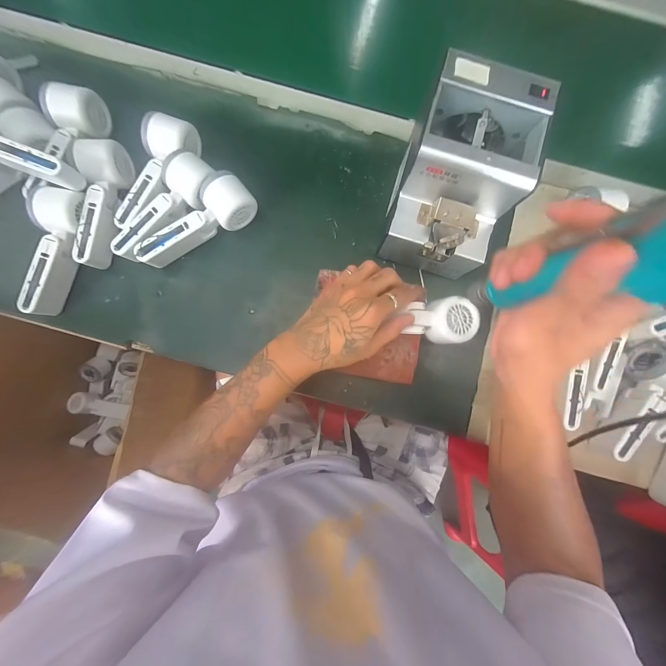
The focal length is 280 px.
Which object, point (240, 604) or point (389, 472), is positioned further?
point (389, 472)

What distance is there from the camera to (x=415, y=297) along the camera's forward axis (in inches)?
13.38

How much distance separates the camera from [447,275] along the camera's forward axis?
0.392 m

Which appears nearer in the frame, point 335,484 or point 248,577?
point 248,577

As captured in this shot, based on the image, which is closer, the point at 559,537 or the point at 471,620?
the point at 471,620

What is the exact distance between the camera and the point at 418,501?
0.488m

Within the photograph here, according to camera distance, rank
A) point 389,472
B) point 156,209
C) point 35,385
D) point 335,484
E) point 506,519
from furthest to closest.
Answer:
1. point 35,385
2. point 389,472
3. point 335,484
4. point 156,209
5. point 506,519

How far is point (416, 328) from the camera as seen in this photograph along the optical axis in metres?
0.342

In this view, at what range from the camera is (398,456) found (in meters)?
0.539

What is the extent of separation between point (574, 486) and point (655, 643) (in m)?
0.445

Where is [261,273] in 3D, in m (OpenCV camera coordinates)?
(-0.105, -0.088, 0.414)

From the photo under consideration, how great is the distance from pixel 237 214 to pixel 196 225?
0.054 metres

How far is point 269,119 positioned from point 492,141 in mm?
312

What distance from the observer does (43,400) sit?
699 mm

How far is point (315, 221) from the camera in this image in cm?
41.6

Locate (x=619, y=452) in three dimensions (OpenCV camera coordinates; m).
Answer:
(0.374, 0.156, 0.366)

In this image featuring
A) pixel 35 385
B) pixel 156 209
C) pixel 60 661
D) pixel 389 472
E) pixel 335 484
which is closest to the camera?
pixel 60 661

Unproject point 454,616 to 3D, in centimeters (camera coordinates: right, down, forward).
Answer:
(10.3, 24.0, 23.8)

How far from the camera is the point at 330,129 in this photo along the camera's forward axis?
42.1 centimetres

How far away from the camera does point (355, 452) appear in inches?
20.56

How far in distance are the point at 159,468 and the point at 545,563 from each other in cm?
40.1

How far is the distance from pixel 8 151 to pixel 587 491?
2.950ft

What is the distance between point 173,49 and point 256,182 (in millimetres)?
267
